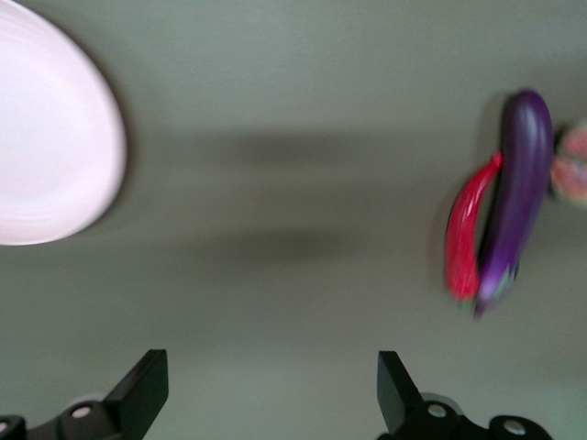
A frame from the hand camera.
> For 'the gripper does not have the eggplant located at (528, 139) on its ___ side' to be inaccurate in the camera view, which word goes in the blank, right or left? Format: JSON
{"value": "right"}
> Because of the red chili pepper located at (461, 268), which side of the frame is the risky lane, right or left? Format: JSON
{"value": "right"}
> Were the eggplant moved across to the gripper's other side, would it appear right of the gripper in the image? Format: JSON
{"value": "no"}
